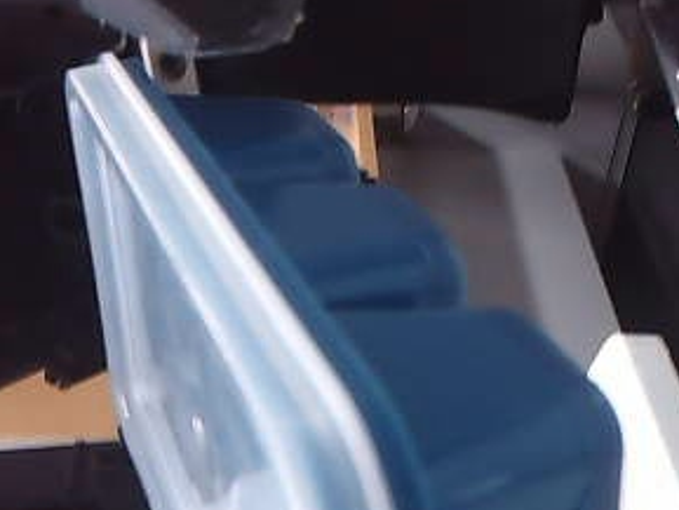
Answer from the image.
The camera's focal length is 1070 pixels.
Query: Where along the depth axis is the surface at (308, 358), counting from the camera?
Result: About 9.7 cm from the camera.
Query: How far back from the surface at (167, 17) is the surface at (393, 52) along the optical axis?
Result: Estimated 179.4 cm.
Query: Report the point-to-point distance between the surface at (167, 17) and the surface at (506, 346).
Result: I'd say 9.7 cm.
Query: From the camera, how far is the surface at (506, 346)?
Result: Roughly 10.8 cm from the viewpoint.
